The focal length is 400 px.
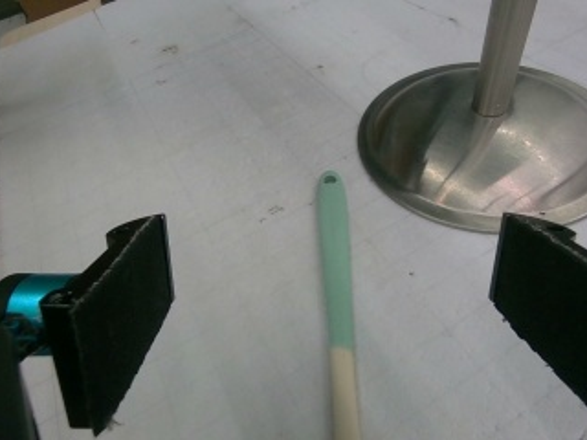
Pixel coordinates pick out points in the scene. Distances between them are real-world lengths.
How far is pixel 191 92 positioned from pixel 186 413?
247mm

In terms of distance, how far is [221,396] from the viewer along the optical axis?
170mm

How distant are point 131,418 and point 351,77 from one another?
259 mm

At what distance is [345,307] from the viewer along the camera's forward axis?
0.181 metres

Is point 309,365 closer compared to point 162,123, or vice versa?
point 309,365

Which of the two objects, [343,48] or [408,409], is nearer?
[408,409]

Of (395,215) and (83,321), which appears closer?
(83,321)

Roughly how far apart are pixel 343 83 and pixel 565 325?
252 mm

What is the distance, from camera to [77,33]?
0.438 metres

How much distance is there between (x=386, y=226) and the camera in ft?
0.693

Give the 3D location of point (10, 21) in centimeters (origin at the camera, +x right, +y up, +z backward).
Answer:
(-163.1, 114.7, -225.8)

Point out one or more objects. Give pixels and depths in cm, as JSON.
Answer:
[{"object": "mint-handled spatula", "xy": [334, 266], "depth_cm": 19.5}, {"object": "steel utensil stand", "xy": [498, 145], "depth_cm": 22.0}]

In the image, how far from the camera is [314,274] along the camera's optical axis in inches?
7.87

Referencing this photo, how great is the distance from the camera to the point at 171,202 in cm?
24.9

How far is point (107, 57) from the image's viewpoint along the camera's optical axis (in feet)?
1.277

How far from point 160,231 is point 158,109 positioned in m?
0.252

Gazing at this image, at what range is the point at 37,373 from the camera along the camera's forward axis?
191 millimetres

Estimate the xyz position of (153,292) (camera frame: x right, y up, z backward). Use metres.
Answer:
(-0.031, -0.016, -0.089)
